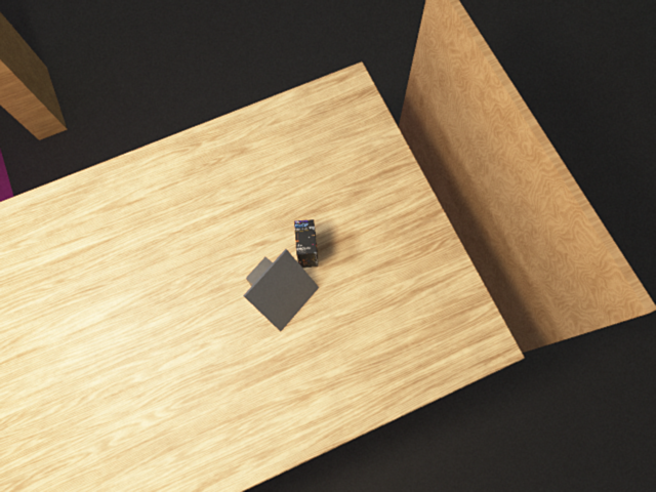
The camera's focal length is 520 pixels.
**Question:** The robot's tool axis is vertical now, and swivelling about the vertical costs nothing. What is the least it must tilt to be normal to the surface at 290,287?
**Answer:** 55 degrees.

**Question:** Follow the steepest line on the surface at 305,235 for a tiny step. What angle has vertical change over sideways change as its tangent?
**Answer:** 0 degrees.

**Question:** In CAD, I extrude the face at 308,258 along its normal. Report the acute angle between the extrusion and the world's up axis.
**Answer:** 89 degrees.

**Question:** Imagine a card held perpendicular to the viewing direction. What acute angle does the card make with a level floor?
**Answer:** 18 degrees.

